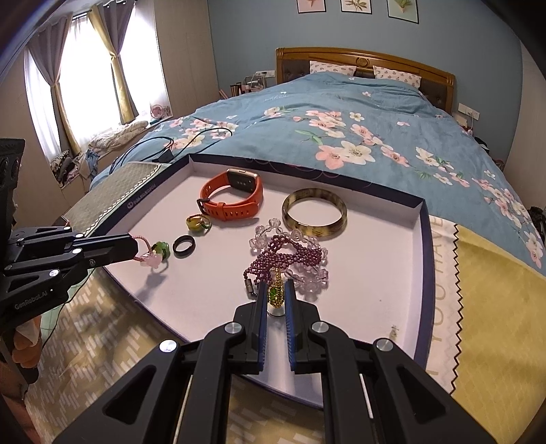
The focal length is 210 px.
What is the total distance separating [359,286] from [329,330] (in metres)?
0.08

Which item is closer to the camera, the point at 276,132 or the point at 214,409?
the point at 214,409

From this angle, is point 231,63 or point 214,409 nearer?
point 214,409

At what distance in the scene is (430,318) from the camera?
0.09 meters

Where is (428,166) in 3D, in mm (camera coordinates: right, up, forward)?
(444, 203, 458)

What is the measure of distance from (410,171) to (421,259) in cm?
37.3

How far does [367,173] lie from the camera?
375 mm

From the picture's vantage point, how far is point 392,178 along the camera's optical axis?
1.202 feet

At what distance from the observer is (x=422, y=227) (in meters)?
0.15

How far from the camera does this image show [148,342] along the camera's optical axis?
12.3 cm

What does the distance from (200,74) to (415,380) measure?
115.47 inches

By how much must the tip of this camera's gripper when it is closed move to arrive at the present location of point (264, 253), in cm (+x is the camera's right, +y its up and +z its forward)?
(-0.8, 2.4, 2.5)

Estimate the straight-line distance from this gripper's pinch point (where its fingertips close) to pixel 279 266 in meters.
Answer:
0.02

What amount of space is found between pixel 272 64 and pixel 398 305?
2.57 meters

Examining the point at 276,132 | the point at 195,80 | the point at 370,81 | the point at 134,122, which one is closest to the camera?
the point at 276,132

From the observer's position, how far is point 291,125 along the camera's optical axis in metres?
0.50

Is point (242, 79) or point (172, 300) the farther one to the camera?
point (242, 79)

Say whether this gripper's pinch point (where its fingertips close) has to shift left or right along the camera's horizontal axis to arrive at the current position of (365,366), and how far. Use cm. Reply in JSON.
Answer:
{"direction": "right", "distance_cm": 3.5}

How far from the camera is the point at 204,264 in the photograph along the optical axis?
0.17 m

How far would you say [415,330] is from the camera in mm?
106

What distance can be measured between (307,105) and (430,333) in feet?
2.66

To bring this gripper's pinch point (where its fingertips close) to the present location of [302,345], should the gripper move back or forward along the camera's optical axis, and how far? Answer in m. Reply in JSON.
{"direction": "back", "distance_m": 0.055}

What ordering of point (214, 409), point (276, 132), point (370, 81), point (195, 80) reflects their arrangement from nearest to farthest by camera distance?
1. point (214, 409)
2. point (276, 132)
3. point (370, 81)
4. point (195, 80)

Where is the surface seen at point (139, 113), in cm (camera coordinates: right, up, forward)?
(-158.6, 145.2, 177.1)

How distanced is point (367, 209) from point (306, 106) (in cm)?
66.0

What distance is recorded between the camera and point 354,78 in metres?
1.30

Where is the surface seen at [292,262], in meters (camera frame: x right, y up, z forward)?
(0.013, -0.018, 0.145)
